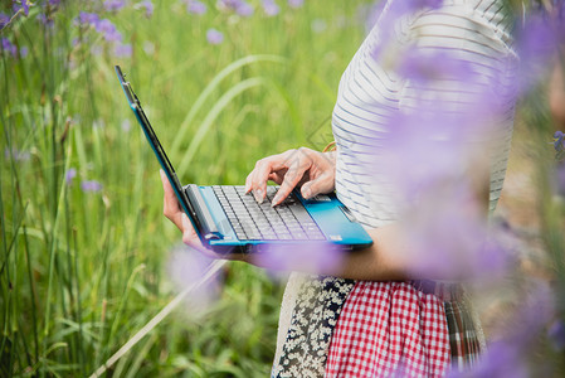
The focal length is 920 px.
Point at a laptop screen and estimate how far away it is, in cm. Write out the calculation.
Pixel: (157, 148)
Edge pixels: (116, 66), (199, 228)
Size in the image = sqrt((199 - 116)^2 + (228 - 66)^2) = 182 px
Physical size ≈ 20.1 cm
Depth = focal length * physical size / size in the image = 920 * 20.1 / 182 = 101.6 cm
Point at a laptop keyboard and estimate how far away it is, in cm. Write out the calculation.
Pixel: (267, 216)
Edge pixels: (215, 194), (325, 237)
Size in the image = sqrt((325 - 215)^2 + (237 - 194)^2) = 118 px
Physical size ≈ 14.1 cm
Depth = focal length * physical size / size in the image = 920 * 14.1 / 118 = 109.9 cm
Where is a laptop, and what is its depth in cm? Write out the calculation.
Pixel: (251, 217)
Edge pixels: (117, 76), (364, 247)
Size in the image = sqrt((364 - 117)^2 + (247 - 76)^2) = 300 px
Physical size ≈ 35.4 cm
Depth = focal length * physical size / size in the image = 920 * 35.4 / 300 = 108.6 cm
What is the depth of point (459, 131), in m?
0.640
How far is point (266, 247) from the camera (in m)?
1.009
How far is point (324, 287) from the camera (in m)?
1.126
